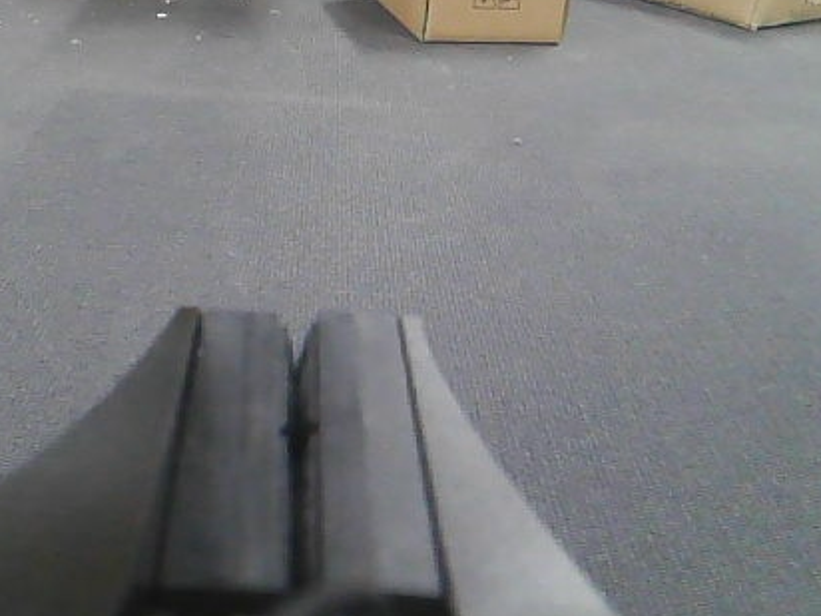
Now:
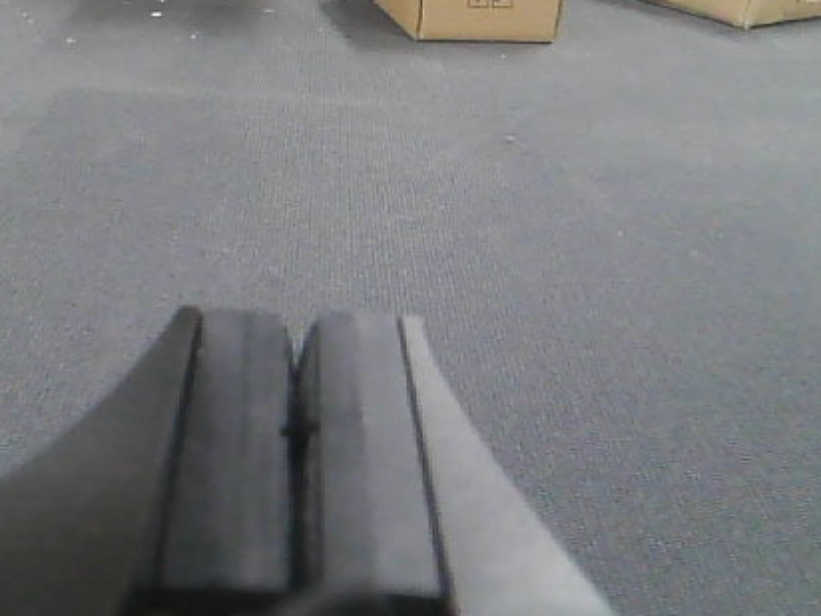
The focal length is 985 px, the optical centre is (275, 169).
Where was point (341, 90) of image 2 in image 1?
[347, 92]
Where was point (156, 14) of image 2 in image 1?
[161, 16]
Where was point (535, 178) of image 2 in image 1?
[542, 180]
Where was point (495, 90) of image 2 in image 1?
[501, 92]
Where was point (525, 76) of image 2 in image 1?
[531, 78]
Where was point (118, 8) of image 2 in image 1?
[123, 9]
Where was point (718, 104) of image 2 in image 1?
[726, 106]
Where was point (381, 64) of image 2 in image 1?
[387, 66]
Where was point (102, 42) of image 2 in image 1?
[107, 43]
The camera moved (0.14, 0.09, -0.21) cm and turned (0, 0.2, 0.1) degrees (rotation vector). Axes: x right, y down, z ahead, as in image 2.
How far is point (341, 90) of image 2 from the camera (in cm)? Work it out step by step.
Match in image 1: (347, 92)
Lens distortion: small
Corrected for the turn = (347, 92) rotated by (0, -0.2, -0.1) degrees = (343, 92)
Parallax in x = 343 - 341 = 2 px, too small to triangulate
Depth by eye: about 62.7 cm
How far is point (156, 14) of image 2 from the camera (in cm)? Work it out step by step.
Match in image 1: (161, 16)
Lens distortion: small
Corrected for the turn = (161, 16) rotated by (0, -0.2, -0.1) degrees = (157, 16)
Parallax in y = 16 - 14 = 2 px, too small to triangulate
Depth by eye: about 76.1 cm
